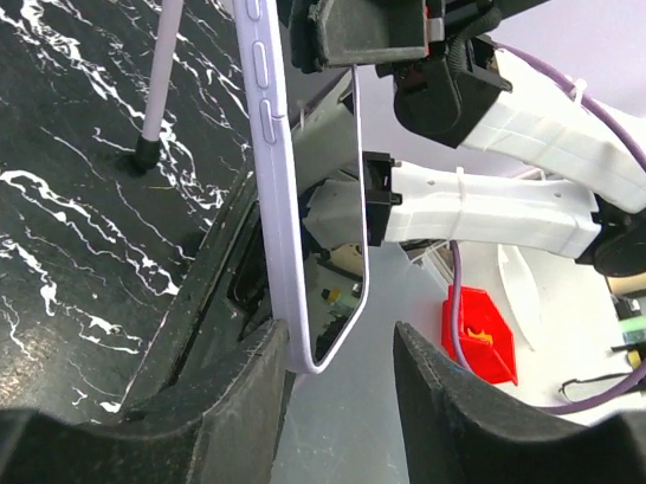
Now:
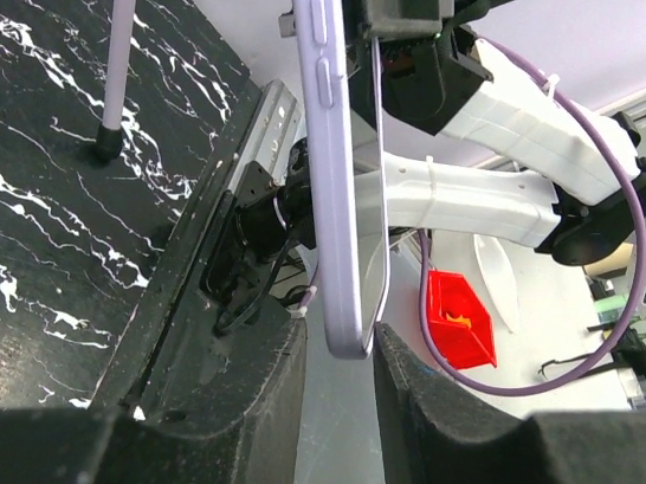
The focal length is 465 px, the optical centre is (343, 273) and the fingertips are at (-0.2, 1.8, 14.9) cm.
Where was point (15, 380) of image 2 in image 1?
[52, 382]
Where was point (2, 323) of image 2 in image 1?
[42, 326]
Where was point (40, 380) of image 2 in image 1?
[74, 383]
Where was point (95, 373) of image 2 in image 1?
[125, 377]
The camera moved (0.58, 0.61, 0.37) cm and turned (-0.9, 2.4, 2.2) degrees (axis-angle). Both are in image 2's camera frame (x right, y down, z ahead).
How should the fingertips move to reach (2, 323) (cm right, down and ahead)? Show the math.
Same point in image 1: (42, 326)
Lens distortion: small
Corrected for the turn = (42, 326) rotated by (0.9, -2.4, -2.2) degrees = (16, 332)
Parallax in x = 16 - 2 = 14 px
Pixels from centre = 16 - 343 = -327 px
Depth = (focal length * move right - pixels from centre * move ahead) / parallax = (465 * 0.58 - (-327) * 0.37) / 14 = (269.7 - (-120.99)) / 14 = 390.69 / 14 = 27.9 cm
Right of the camera ≈ -20.8 cm
Down from the camera ≈ 3.0 cm
Offset = (right, down, depth) - fingertips = (-20.8, 3.0, 27.9) - (-0.2, 1.8, 14.9) = (-20.6, 1.2, 13.0) cm
Is that point where the fingertips would close? no
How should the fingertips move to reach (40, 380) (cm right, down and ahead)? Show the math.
Same point in image 1: (74, 383)
Lens distortion: small
Corrected for the turn = (74, 383) rotated by (0.9, -2.4, -2.2) degrees = (53, 389)
Parallax in x = 53 - 40 = 13 px
Pixels from centre = 53 - 343 = -290 px
Depth = (focal length * move right - pixels from centre * move ahead) / parallax = (465 * 0.58 - (-290) * 0.37) / 13 = (269.7 - (-107.3)) / 13 = 377 / 13 = 29.0 cm
Right of the camera ≈ -19.2 cm
Down from the camera ≈ 6.8 cm
Offset = (right, down, depth) - fingertips = (-19.2, 6.8, 29.0) - (-0.2, 1.8, 14.9) = (-19.0, 5.0, 14.1) cm
Is that point where the fingertips would close? no
